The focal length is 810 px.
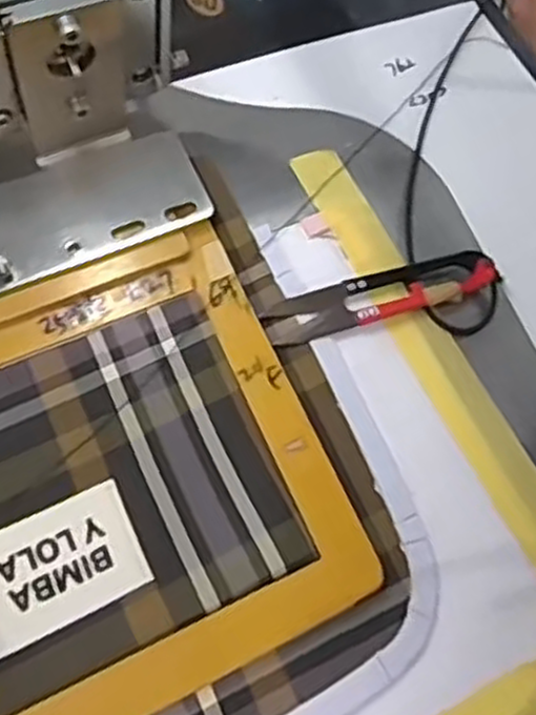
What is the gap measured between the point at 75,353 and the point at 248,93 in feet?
0.53

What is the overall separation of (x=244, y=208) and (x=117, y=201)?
0.198 feet

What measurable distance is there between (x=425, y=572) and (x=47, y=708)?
5.69 inches

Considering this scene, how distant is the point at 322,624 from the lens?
319mm

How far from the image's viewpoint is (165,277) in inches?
13.91

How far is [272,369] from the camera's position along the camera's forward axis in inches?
13.66

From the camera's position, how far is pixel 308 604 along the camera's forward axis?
319mm

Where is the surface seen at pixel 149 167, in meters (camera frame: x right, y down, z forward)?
(-0.055, -0.088, 0.361)

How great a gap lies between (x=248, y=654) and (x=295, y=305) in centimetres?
13.9

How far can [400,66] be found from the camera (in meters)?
0.42

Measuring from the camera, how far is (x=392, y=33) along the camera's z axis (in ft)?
1.38

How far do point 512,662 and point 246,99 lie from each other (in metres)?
0.27

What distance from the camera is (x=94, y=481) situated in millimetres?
327

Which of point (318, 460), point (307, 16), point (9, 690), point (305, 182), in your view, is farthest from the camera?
point (307, 16)

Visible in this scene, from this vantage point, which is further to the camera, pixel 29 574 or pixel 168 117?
pixel 168 117

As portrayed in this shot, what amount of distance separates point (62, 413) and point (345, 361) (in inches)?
4.76

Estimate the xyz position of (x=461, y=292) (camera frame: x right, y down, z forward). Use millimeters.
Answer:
(87, -31, 365)

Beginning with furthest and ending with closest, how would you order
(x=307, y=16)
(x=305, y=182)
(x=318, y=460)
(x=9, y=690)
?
(x=307, y=16)
(x=305, y=182)
(x=318, y=460)
(x=9, y=690)

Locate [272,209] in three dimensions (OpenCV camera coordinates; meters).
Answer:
(0.002, -0.071, 0.376)

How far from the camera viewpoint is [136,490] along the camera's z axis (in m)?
0.33

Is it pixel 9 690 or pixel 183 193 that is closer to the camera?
pixel 9 690

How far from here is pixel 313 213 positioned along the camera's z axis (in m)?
0.38

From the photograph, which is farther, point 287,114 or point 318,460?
point 287,114
